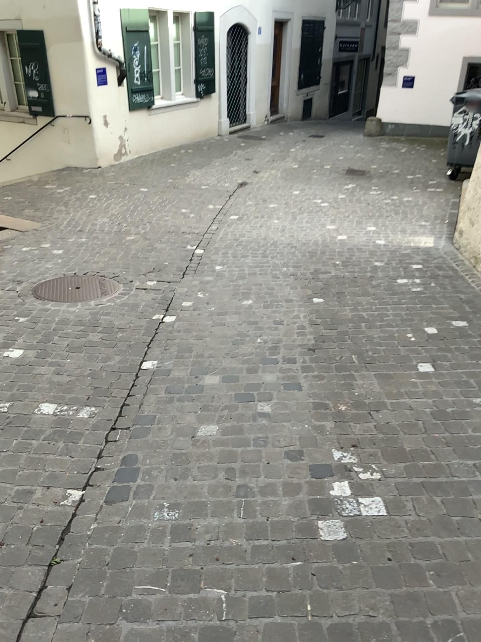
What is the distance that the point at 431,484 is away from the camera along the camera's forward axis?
2207 millimetres

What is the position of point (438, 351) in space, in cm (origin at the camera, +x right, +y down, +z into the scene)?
(125, 23, 334)

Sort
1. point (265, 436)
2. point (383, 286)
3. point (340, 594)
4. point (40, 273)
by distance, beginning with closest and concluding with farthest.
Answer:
point (340, 594) < point (265, 436) < point (383, 286) < point (40, 273)

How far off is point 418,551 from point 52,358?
2.39 m

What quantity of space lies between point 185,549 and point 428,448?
1190 mm

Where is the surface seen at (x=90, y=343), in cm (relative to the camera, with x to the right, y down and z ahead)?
(-100, 20, 357)

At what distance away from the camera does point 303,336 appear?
366 cm

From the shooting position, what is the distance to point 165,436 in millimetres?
2605

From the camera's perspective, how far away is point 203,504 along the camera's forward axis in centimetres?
213

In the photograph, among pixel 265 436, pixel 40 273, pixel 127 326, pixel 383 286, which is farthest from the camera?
pixel 40 273

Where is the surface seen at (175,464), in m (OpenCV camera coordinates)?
(-0.29, 0.67, 2.39)

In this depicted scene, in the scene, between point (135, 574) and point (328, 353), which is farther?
point (328, 353)

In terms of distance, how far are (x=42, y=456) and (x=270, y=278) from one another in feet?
9.39

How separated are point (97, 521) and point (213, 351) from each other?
1611mm

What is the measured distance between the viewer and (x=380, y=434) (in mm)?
2555

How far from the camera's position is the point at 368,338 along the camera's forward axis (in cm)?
360

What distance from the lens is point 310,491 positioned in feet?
7.17

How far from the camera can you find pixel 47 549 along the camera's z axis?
1912 millimetres

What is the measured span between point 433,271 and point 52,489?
3877 millimetres

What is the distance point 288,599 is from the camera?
170cm

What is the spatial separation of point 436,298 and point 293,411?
6.76ft

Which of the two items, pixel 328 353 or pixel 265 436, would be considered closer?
pixel 265 436

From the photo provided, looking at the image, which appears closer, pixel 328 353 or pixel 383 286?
pixel 328 353
